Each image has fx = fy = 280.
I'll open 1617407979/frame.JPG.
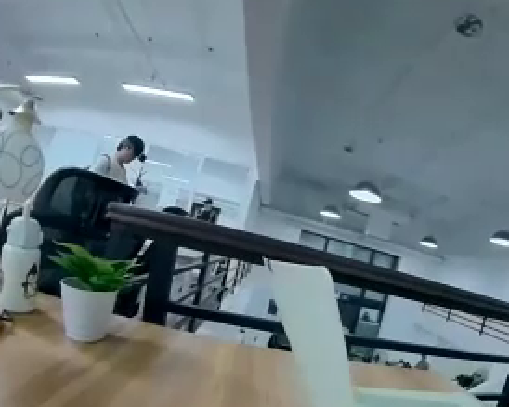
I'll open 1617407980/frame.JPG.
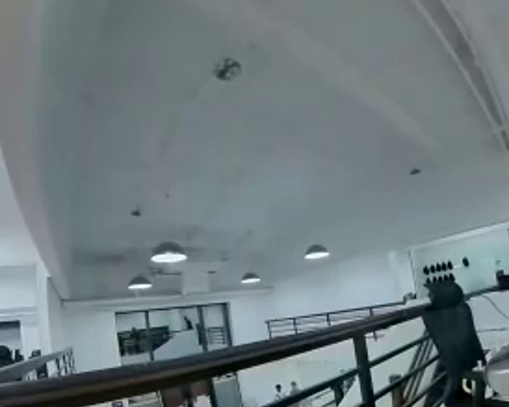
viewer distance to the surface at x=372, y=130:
4.08 m
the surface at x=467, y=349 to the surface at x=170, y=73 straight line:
3.74 m
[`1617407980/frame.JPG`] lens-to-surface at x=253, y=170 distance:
5.05 m
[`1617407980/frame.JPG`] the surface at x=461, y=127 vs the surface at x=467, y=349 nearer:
the surface at x=467, y=349
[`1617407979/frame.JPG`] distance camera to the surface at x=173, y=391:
0.39 m
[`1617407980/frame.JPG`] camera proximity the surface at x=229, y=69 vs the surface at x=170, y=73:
the surface at x=229, y=69
